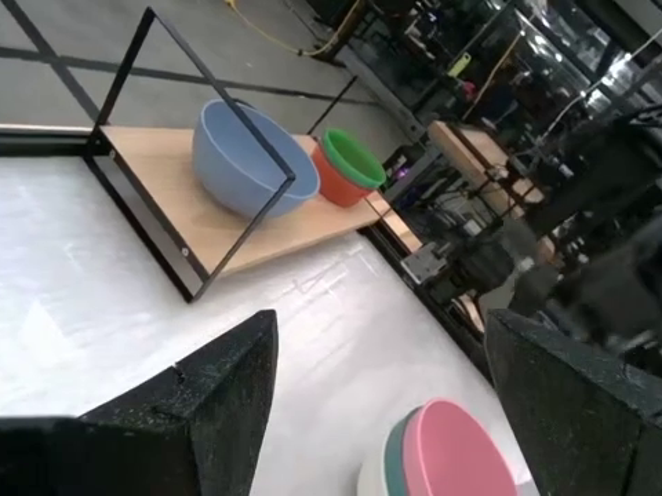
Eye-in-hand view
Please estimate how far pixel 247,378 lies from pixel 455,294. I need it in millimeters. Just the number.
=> 711
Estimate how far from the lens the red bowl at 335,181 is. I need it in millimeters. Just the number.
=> 665
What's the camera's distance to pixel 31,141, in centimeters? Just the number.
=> 42.9
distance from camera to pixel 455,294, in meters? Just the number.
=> 0.751
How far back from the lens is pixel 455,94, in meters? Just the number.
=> 3.981
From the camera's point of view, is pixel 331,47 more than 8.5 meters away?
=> no
